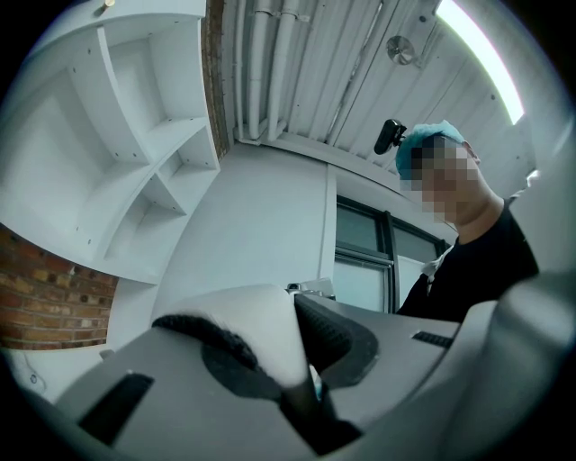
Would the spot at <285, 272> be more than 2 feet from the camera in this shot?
yes

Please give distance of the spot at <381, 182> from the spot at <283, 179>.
3.6 feet

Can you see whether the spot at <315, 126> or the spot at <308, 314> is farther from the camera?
the spot at <315, 126>

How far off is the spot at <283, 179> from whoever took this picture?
3.8 feet

